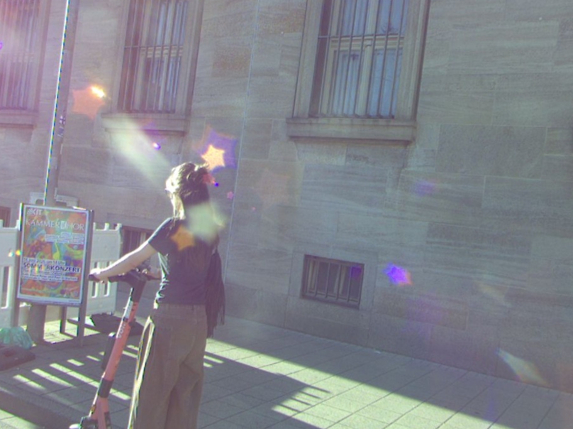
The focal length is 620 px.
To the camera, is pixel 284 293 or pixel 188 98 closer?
pixel 284 293

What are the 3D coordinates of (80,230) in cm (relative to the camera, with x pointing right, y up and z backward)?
(-194, -14, -578)

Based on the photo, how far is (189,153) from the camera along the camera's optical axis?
8.83 m

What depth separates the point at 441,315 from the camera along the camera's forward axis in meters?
6.86

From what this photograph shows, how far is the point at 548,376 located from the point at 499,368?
0.47 meters

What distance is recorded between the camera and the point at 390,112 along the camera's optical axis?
7315 mm

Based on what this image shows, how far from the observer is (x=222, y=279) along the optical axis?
3.22 m

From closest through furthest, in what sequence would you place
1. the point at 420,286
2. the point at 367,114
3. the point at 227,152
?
the point at 420,286 → the point at 367,114 → the point at 227,152

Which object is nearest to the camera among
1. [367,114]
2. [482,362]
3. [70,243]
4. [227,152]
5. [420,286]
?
[70,243]

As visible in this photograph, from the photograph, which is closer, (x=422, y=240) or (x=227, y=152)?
(x=422, y=240)

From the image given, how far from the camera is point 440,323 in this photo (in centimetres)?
684

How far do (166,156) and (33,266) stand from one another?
3.61 meters

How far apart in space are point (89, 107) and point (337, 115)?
430cm

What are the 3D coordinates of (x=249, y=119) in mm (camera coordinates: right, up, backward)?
(-501, 1221, -8351)

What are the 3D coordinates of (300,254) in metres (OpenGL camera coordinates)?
(0.17, -0.48, -7.81)

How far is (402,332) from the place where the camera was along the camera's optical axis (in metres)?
7.04

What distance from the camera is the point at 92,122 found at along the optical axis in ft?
32.5

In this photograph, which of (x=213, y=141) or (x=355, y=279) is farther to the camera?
(x=213, y=141)

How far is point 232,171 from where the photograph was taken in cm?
842

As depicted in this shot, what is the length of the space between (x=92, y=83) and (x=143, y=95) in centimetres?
110

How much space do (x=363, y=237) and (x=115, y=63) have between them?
4910 mm

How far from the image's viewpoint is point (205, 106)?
8738 mm

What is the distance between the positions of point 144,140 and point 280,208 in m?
2.58
